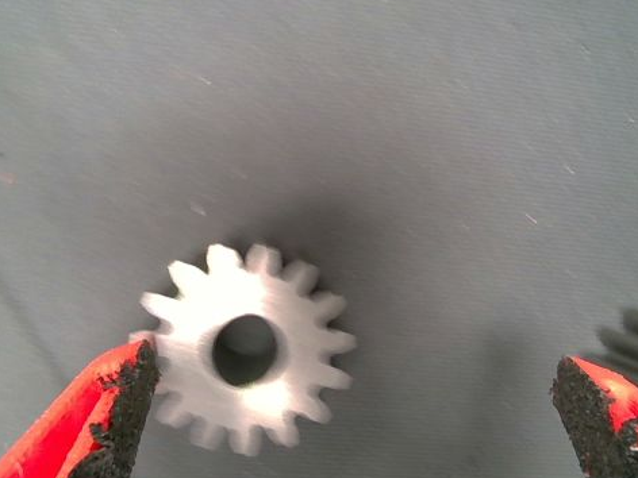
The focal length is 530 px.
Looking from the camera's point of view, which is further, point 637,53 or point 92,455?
point 637,53

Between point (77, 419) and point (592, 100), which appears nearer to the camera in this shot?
point (77, 419)

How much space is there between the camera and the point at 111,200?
0.390ft

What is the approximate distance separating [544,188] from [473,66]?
0.035 m

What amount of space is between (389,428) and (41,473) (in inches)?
3.47

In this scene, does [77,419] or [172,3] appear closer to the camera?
[77,419]

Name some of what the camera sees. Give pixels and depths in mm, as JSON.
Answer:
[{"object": "gear", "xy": [248, 349], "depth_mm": 121}]

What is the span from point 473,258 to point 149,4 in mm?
97

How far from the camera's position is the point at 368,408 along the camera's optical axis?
0.131 meters

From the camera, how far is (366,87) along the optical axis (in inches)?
4.96

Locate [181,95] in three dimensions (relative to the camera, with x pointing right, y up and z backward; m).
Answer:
(-0.031, 0.033, -0.120)

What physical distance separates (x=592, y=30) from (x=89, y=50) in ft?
0.399

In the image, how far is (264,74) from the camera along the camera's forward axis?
4.81 inches

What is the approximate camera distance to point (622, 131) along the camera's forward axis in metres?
0.135

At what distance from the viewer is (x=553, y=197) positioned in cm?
13.4

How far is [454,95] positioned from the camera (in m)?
0.129

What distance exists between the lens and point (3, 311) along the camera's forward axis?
117 mm

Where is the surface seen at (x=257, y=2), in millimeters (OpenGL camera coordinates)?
(-14, 55, -121)
